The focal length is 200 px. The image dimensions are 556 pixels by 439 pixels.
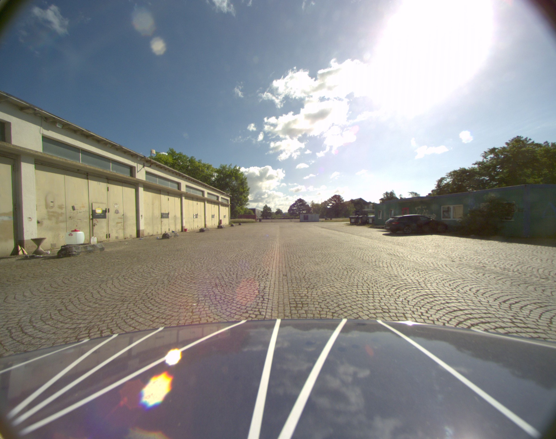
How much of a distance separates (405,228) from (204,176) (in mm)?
33495

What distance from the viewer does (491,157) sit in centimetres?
3327

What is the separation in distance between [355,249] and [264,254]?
439 cm

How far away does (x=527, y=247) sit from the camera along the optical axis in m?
9.10

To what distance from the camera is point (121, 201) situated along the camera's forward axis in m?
12.0

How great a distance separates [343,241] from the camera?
11937mm

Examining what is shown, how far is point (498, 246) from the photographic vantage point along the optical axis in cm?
939

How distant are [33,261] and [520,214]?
22767 millimetres

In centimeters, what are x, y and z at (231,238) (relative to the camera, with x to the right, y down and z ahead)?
(-346, 125, 1411)

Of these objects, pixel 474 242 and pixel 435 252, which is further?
pixel 474 242

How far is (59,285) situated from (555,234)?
2168 cm

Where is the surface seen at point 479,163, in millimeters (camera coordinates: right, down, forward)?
(34793, -10077, 33953)

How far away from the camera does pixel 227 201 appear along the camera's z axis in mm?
36333

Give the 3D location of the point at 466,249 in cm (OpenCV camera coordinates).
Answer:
(857, 129, 891)

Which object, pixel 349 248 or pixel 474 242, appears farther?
pixel 474 242

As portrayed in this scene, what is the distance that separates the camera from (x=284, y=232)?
1934cm

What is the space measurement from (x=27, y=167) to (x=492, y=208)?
909 inches

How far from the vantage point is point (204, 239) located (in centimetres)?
1365

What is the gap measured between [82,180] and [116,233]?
3.33 m

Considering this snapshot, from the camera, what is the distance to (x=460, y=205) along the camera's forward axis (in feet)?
48.1

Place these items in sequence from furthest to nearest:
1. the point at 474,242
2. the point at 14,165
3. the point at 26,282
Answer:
1. the point at 474,242
2. the point at 14,165
3. the point at 26,282

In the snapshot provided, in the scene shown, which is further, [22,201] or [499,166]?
[499,166]

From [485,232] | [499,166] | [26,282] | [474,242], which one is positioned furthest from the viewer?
[499,166]
